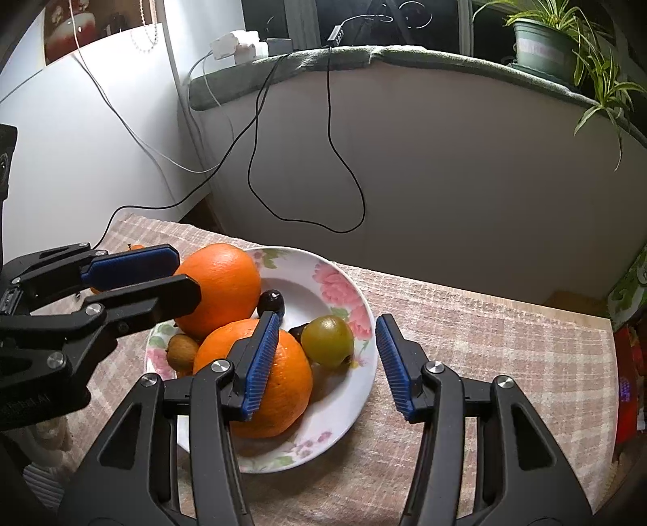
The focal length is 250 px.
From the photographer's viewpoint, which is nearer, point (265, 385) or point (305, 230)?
point (265, 385)

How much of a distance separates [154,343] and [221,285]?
0.297ft

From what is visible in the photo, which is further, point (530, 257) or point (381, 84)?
point (530, 257)

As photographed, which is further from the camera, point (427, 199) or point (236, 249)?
point (427, 199)

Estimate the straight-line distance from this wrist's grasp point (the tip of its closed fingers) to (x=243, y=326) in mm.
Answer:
49

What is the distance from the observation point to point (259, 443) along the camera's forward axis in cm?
11.5

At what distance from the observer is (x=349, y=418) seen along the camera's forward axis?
0.381 feet

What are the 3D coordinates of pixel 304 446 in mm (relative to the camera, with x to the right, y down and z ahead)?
(-11, 106, 109)

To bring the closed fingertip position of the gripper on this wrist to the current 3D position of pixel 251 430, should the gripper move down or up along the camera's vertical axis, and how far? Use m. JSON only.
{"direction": "down", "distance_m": 0.057}

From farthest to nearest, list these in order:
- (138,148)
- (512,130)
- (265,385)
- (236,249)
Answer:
(138,148) → (512,130) → (236,249) → (265,385)

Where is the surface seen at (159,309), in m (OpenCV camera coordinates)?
(-0.067, 0.022, 0.083)

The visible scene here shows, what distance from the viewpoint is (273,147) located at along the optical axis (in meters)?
0.477

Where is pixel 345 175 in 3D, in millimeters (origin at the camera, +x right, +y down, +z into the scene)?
(39, -155, 468)

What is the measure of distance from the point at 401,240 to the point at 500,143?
0.966ft

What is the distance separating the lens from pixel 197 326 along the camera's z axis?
146 mm

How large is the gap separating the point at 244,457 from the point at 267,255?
0.160 meters

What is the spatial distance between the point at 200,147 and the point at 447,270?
68.2 centimetres

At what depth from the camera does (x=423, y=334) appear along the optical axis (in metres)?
0.180

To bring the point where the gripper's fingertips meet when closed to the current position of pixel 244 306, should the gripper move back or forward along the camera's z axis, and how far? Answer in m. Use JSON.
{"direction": "forward", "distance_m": 0.032}

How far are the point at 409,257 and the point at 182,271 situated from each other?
492 millimetres

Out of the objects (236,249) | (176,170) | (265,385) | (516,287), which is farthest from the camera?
(176,170)

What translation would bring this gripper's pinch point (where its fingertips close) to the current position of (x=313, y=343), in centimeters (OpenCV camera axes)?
(-0.8, 1.5, 1.1)

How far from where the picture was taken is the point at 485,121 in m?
0.288

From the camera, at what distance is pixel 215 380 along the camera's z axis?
68mm

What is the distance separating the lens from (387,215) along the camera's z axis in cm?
49.6

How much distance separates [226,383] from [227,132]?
555 millimetres

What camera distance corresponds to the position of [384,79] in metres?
0.309
